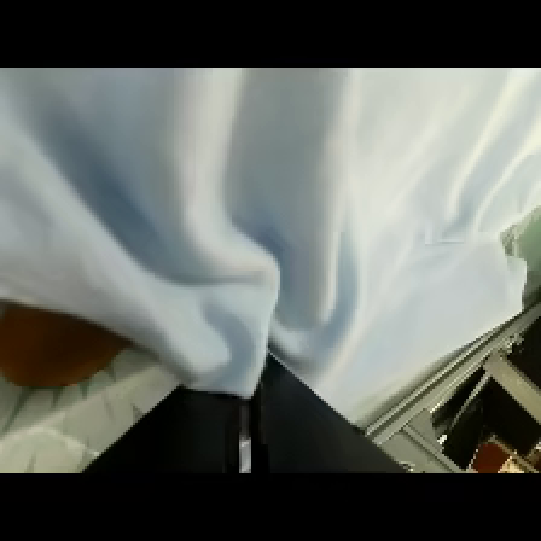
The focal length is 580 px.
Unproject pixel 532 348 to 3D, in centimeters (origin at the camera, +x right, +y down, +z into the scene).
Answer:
(26.6, 6.6, 55.1)

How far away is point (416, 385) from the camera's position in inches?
16.94

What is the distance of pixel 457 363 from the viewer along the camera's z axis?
477mm

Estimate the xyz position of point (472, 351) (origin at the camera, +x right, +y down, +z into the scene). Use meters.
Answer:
(0.186, 0.061, 0.491)

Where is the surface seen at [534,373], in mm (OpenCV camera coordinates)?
(260, 86, 533)

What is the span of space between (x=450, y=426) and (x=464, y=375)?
13.3 centimetres

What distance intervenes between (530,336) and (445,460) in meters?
0.217

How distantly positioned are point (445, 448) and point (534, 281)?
0.189m

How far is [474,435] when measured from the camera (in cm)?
58.9

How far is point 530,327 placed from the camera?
560mm

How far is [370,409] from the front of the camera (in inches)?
14.55

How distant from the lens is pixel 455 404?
596 mm

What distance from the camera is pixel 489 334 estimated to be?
511 mm

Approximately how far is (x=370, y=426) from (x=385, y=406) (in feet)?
0.054

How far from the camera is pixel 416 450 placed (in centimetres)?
39.6

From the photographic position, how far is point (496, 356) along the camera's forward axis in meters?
0.517

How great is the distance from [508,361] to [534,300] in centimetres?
9.6
